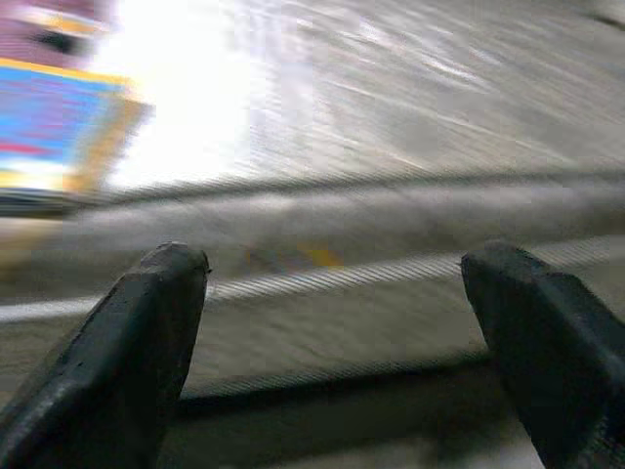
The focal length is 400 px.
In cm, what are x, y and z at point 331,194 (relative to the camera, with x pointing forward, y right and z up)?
(26.3, 1.2, 2.4)

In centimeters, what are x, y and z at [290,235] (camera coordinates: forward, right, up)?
(25.9, -1.4, -0.3)

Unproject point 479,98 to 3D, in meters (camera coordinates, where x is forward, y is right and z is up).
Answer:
(0.401, 0.168, 0.134)

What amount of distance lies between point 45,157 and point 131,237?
71mm

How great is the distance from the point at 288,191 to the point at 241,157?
1.93 inches

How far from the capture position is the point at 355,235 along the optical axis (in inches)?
10.56

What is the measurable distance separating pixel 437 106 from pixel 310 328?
0.238m

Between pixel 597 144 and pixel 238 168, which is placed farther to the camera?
pixel 597 144

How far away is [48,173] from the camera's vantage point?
23.0cm

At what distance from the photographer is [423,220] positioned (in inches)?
10.80

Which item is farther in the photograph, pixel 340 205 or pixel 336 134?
pixel 336 134

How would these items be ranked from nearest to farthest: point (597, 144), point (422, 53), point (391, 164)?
point (391, 164), point (597, 144), point (422, 53)

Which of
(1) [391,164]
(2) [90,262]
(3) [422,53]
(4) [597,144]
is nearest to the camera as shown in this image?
(2) [90,262]

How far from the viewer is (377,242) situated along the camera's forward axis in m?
0.273

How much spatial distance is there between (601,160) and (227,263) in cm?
30.1

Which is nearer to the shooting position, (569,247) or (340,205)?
(340,205)

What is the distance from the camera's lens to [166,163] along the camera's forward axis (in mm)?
269

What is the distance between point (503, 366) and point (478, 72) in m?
0.457

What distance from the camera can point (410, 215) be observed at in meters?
0.272

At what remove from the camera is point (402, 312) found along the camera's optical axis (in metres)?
0.310

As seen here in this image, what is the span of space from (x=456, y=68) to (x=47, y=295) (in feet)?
1.519

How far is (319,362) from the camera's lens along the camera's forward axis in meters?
0.338

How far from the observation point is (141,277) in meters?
0.074
